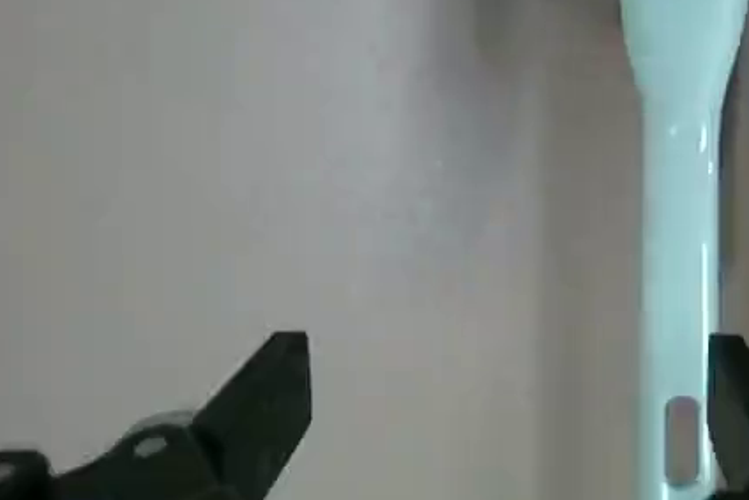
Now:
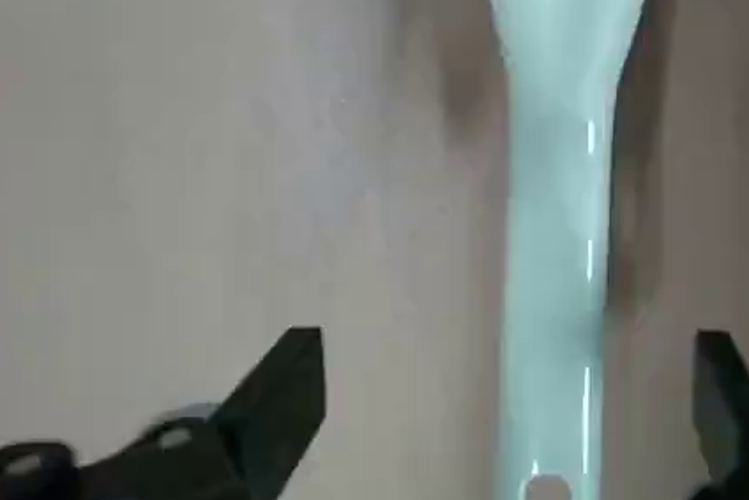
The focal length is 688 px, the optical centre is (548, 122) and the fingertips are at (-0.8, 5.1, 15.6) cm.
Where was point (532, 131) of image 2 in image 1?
[662, 137]
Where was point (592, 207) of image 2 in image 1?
[706, 193]
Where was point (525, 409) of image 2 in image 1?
[663, 344]
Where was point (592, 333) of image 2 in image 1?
[708, 291]
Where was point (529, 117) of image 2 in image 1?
[659, 126]
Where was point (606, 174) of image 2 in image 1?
[715, 165]
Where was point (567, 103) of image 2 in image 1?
[687, 111]
